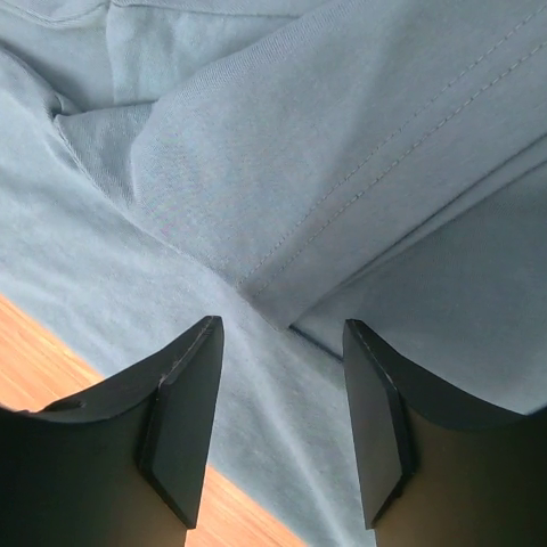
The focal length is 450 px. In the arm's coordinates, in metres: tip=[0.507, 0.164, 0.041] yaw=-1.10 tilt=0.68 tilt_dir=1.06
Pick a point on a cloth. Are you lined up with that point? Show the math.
Cloth: at (417, 170)
Where the gripper would land if it went straight down: (292, 316)
Error right in the picture ≈ 0.038 m
Error up in the picture ≈ 0.053 m
Picture right, in the arm's axes = (cos(yaw), sin(yaw)) = (cos(-1.10), sin(-1.10)) = (0.454, -0.891)
Picture up, in the arm's axes = (-sin(yaw), cos(yaw)) = (0.891, 0.454)
Move = error right × picture right + error up × picture up = 0.038 × (0.454, -0.891) + 0.053 × (0.891, 0.454) = (0.064, -0.010) m
Target = tip + move = (0.507, 0.164) + (0.064, -0.010) = (0.571, 0.154) m
Length of the move = √(0.064² + (-0.010)²) = 0.065 m
Lined up (within 0.02 m)? 0.065 ≥ 0.02, so no
